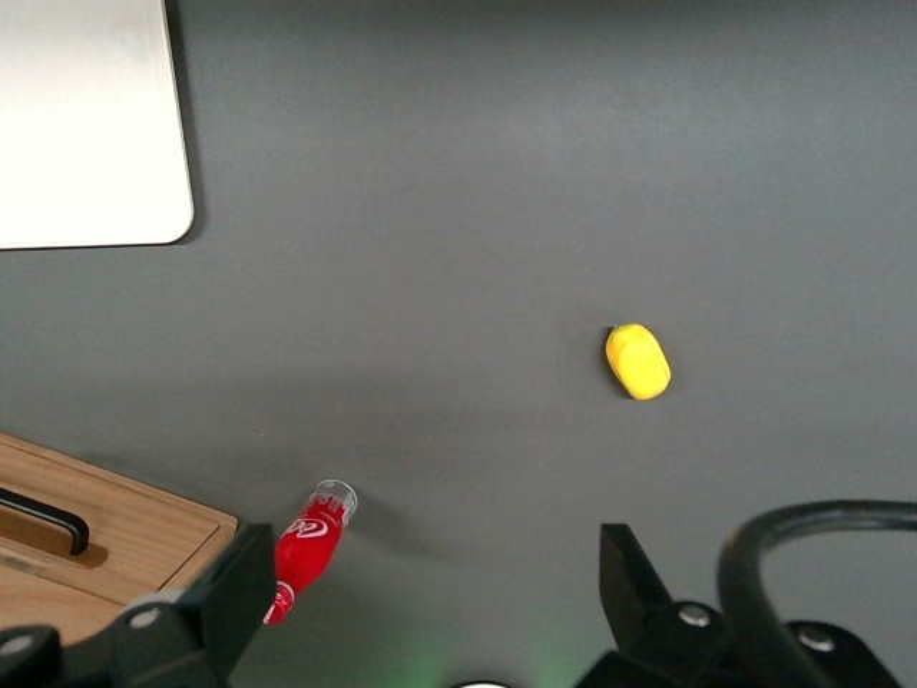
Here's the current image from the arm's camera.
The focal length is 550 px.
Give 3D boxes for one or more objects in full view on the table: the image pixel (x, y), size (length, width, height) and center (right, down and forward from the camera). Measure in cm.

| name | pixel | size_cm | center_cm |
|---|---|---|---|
| yellow oval object | [634, 354] | [7.3, 5.0, 4.3] | [17.9, 1.5, 55.8] |

